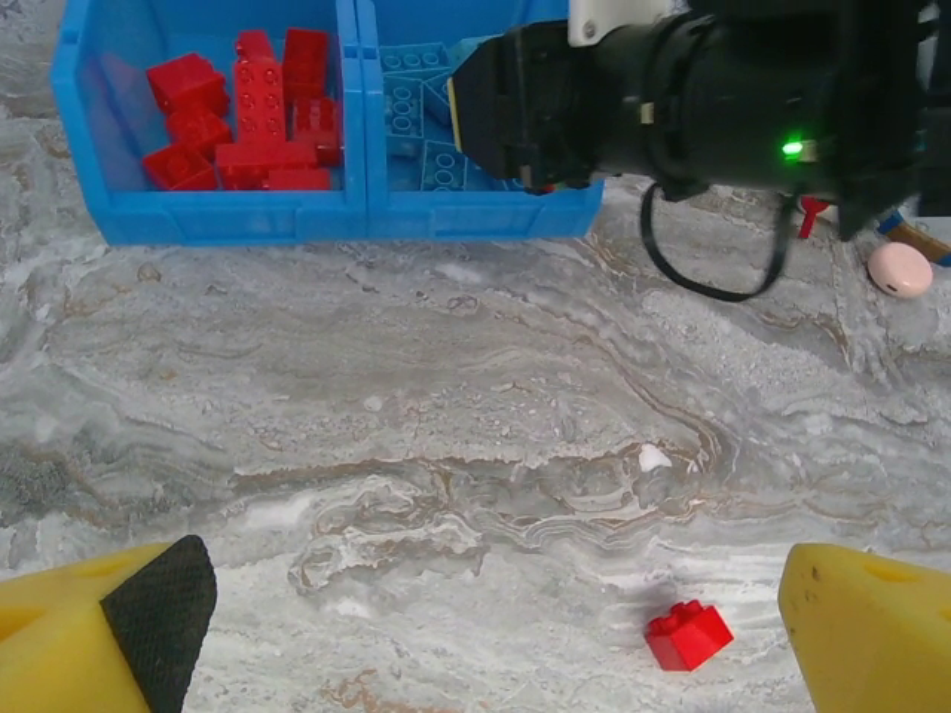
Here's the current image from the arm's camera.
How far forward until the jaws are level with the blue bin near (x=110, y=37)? 31.4 cm along the approach axis.
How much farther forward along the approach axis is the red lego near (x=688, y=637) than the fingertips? Approximately 13.7 cm.
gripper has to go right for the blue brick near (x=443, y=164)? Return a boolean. false
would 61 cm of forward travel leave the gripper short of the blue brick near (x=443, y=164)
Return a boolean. false
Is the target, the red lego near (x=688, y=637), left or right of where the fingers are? Right, as far as I can tell.
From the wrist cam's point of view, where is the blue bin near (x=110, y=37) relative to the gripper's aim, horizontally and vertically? Shift it 22.3 cm left and 9.5 cm up.
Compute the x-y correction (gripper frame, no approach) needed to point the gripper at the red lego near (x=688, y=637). Go 10.2 cm right and 18.5 cm down.
